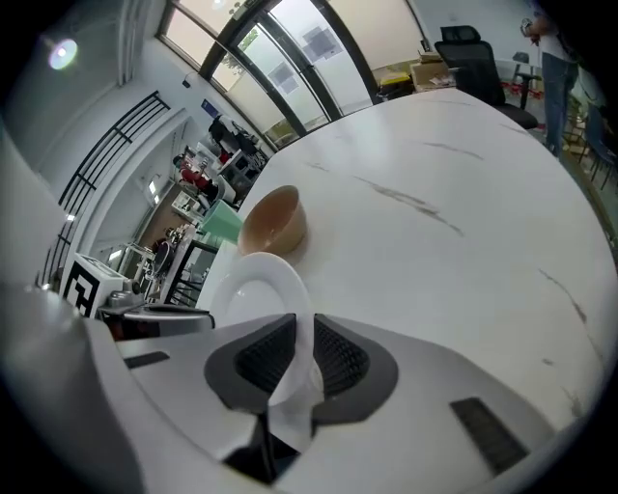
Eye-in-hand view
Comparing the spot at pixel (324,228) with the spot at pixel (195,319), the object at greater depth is the spot at pixel (324,228).
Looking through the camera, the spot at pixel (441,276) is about 9 centimeters away.
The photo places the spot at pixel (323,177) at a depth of 26 centimeters.
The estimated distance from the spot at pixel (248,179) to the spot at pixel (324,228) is 286 centimeters.
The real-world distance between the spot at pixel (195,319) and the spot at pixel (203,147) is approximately 458 centimeters.
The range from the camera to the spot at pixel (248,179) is 254 centimeters.
